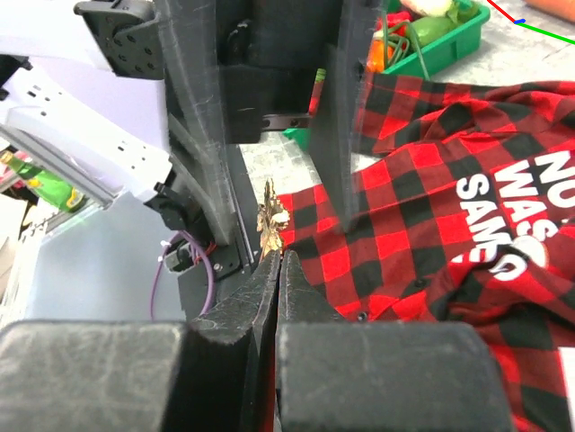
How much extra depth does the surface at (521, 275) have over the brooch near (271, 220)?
13.9 centimeters farther.

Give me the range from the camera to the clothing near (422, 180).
The depth is 47.7 centimeters.

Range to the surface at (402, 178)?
About 49.6 centimeters.

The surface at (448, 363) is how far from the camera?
3.1 centimeters, roughly.

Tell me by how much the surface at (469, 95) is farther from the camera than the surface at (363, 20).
33.9 centimeters more distance.

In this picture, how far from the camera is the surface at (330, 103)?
Estimated at 19.1 centimeters.

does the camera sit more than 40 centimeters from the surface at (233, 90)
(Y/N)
N.

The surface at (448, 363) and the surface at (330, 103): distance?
Roughly 17.6 centimeters.

